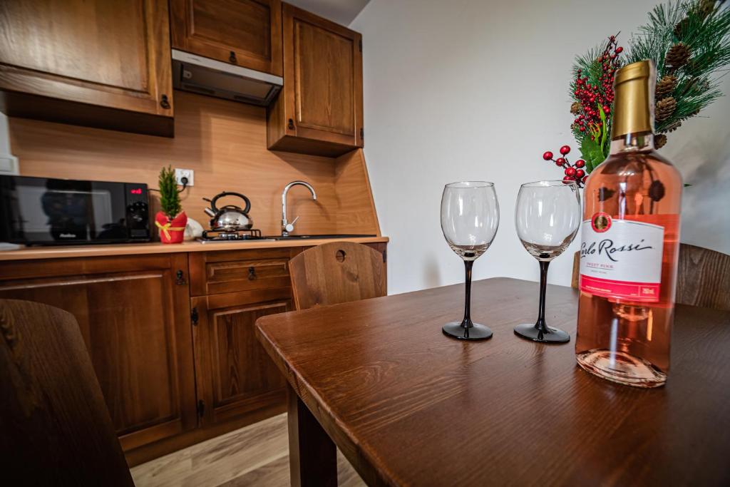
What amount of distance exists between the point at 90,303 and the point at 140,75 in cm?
104

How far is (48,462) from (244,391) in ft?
4.01

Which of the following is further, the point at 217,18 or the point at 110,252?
the point at 217,18

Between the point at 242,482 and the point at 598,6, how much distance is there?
80.2 inches

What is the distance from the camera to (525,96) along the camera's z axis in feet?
3.75

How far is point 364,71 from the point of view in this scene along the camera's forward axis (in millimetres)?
2049

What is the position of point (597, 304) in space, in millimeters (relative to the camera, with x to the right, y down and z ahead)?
(273, 71, 348)

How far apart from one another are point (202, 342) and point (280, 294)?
1.27ft

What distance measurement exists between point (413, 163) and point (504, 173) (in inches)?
22.3

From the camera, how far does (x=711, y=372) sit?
1.14 feet

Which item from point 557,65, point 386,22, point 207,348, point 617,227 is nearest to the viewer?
point 617,227

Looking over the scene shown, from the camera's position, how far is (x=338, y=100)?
197 cm

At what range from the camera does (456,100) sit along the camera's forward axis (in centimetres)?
141

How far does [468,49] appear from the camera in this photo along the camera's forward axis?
1.33 metres

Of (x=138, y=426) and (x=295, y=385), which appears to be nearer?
(x=295, y=385)

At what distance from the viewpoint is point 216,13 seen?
1.52 meters

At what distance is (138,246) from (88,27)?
0.96 metres

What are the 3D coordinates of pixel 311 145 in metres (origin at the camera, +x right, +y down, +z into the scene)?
(-0.36, -0.67, 2.00)

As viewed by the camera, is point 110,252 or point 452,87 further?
point 452,87

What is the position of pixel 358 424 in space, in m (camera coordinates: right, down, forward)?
(-0.01, 0.16, 0.26)

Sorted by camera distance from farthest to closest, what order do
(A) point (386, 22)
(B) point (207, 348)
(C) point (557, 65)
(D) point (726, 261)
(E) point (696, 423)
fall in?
(A) point (386, 22) → (B) point (207, 348) → (C) point (557, 65) → (D) point (726, 261) → (E) point (696, 423)

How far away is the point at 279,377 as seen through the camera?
1.45 m

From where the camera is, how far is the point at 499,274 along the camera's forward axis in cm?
125
